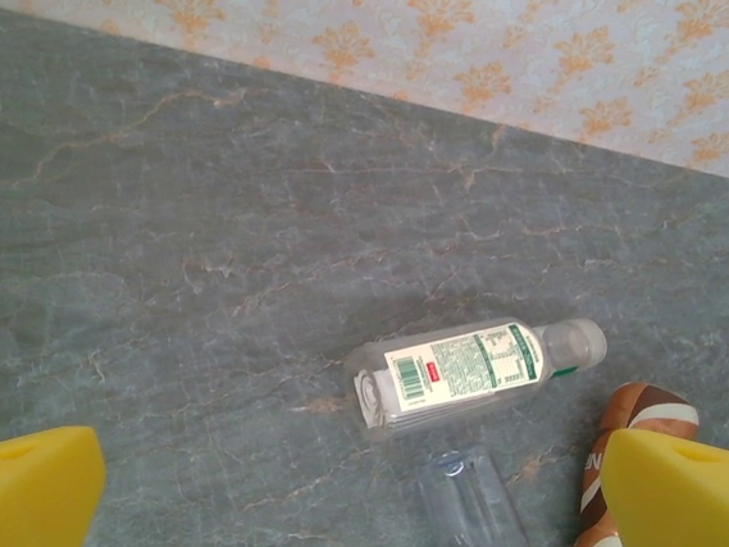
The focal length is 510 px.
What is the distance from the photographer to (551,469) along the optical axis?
390mm

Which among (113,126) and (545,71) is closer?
(113,126)

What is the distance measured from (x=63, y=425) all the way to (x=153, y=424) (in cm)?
5.6

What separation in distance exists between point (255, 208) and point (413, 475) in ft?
0.778

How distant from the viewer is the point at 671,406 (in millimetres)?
370

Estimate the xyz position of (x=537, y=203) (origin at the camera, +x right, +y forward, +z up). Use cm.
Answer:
(17.1, 50.3, 7.0)

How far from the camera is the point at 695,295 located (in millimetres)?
512

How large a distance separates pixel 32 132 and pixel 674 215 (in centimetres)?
62.3

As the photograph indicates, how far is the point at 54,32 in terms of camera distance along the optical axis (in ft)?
1.391

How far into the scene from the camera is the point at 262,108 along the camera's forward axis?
45.4 cm

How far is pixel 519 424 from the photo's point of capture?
39.8 centimetres

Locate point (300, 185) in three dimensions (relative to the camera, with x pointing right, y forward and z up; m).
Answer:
(-0.055, 0.431, 0.076)

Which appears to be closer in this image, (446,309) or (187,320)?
(187,320)

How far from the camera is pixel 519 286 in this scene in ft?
1.487

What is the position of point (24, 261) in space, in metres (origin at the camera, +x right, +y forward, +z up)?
(-0.237, 0.340, 0.008)

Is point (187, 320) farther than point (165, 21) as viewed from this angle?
No

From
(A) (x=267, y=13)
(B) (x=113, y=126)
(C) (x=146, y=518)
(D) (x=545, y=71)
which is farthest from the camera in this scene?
(D) (x=545, y=71)

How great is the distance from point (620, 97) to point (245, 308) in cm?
42.4

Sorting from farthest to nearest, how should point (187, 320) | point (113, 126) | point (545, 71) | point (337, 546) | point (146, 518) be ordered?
point (545, 71) → point (113, 126) → point (187, 320) → point (337, 546) → point (146, 518)

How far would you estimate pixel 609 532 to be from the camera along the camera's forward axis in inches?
13.50

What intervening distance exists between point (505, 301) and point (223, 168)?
0.266 meters

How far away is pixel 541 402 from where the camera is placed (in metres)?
0.411

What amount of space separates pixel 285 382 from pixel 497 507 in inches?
6.57
